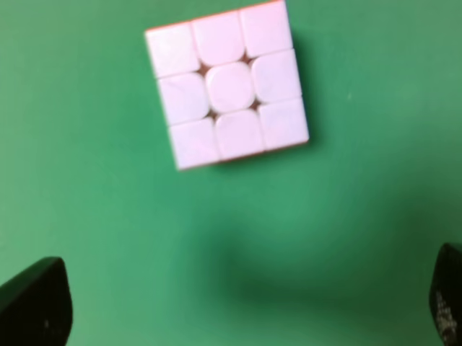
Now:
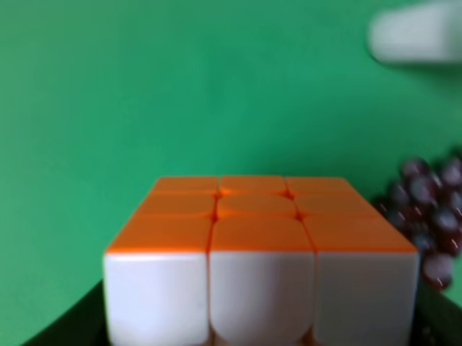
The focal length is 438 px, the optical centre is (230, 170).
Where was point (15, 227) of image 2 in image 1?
[181, 252]
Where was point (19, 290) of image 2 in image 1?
[170, 321]
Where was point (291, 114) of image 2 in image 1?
out of view
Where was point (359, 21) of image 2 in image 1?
out of view
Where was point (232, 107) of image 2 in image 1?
[450, 155]
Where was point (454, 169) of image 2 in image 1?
out of view
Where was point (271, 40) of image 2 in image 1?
out of view
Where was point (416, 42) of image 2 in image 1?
out of view
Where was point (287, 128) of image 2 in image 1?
out of view
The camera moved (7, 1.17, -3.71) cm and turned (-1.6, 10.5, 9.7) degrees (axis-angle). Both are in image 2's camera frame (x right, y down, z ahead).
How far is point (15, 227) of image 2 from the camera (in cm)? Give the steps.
Same point in image 1: (181, 252)
Lens distortion: small
Corrected for the turn = (181, 252) rotated by (1.6, -10.5, -9.7) degrees = (112, 256)
Parallax in x = 112 - 15 = 97 px
Pixels from centre = 112 - 230 = -118 px
Depth = (focal length * move right - pixels from centre * move ahead) / parallax = (438 * 7 - (-118) * (-3.71)) / 97 = (3066 - 437.78) / 97 = 2628.22 / 97 = 27.1 cm
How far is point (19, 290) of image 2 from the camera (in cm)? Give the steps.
Same point in image 1: (170, 321)
Lens distortion: small
Corrected for the turn = (170, 321) rotated by (1.6, -10.5, -9.7) degrees = (113, 328)
Parallax in x = 113 - 19 = 94 px
Pixels from centre = 113 - 230 = -117 px
Depth = (focal length * move right - pixels from centre * move ahead) / parallax = (438 * 7 - (-117) * (-3.71)) / 94 = (3066 - 434.07) / 94 = 2631.93 / 94 = 28.0 cm
